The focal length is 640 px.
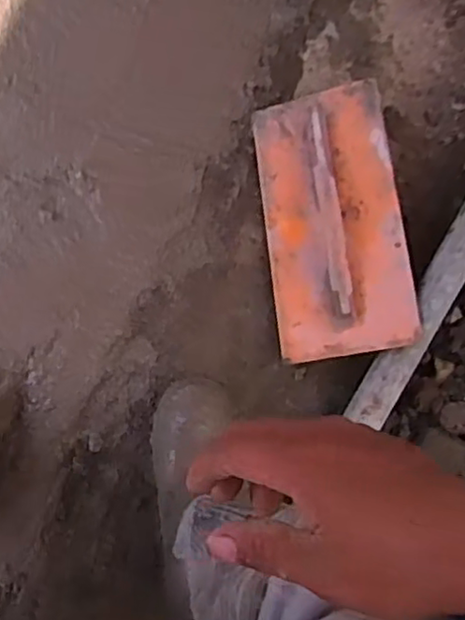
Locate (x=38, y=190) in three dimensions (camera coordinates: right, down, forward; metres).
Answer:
(-0.236, -0.141, 0.786)

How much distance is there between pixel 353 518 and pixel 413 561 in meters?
0.030

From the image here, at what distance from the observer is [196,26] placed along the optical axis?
0.883 meters

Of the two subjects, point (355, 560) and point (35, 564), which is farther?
point (35, 564)

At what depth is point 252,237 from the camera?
0.875 m

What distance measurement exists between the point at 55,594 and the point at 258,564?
0.521m

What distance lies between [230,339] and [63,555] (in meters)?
0.347

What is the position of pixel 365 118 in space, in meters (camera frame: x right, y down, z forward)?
(0.150, -0.219, 0.866)

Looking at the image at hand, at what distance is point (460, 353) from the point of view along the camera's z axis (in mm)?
897

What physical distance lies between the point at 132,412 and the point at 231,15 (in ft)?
1.686

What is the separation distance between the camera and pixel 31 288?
29.96 inches

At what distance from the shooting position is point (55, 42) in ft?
2.704

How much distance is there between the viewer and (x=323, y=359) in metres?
0.832

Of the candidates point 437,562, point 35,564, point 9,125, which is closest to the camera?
point 437,562

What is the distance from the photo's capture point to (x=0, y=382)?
0.717 m

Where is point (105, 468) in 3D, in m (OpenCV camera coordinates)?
(-0.157, 0.197, 0.762)

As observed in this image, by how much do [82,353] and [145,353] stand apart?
0.259 ft

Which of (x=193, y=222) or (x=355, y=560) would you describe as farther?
(x=193, y=222)

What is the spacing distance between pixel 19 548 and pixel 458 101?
81.7 cm

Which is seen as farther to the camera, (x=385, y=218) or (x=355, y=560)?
(x=385, y=218)

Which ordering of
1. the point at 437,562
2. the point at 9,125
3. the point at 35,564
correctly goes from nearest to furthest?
the point at 437,562, the point at 35,564, the point at 9,125

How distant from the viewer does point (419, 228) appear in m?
0.927

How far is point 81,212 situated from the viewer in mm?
798
